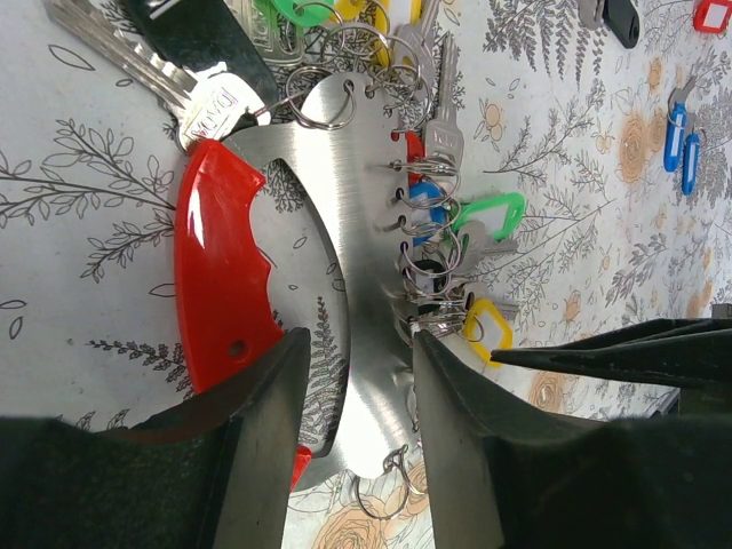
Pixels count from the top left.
In this image, is point <461, 507> over 3cm away from the camera? Answer: Yes.
In this image, is point <278, 207> over 6cm away from the camera? Answer: Yes.
In this image, is point <378, 307> over 7.7cm away from the camera? Answer: Yes.
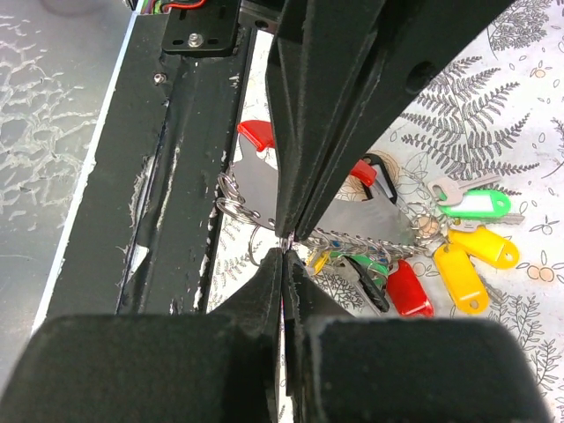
In this image, is point <15, 69> over 20cm away from the camera? Answer: Yes.
In this image, is point <287, 98> over 5cm away from the camera? Answer: Yes.
In this image, is point <349, 57> over 7cm away from the camera? Answer: Yes.
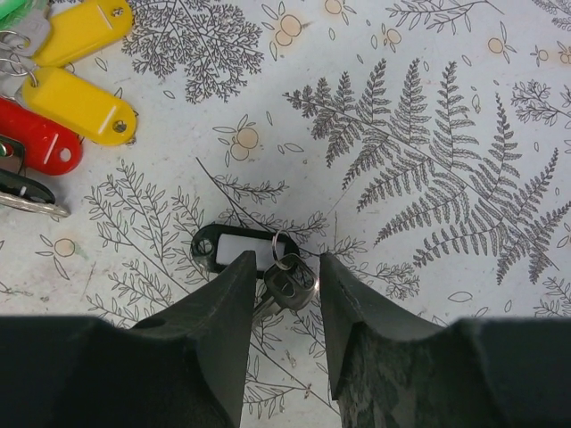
In this image, is point <452, 283> over 30cm away from the camera? Answer: No.
In this image, is point <430, 104> over 40cm away from the camera? Answer: No.
In this image, is point <194, 61> over 27cm away from the camera? Answer: No.
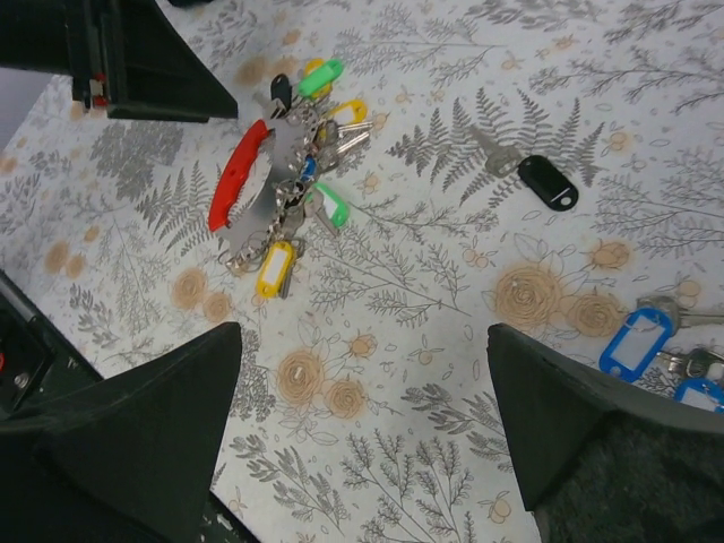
In this image, is point <438, 523> over 10cm away from the camera? Answer: Yes.
In this image, is point <700, 112> over 70cm away from the camera? Answer: No.
In this image, is point <662, 214> over 38cm away from the camera? Answer: No.
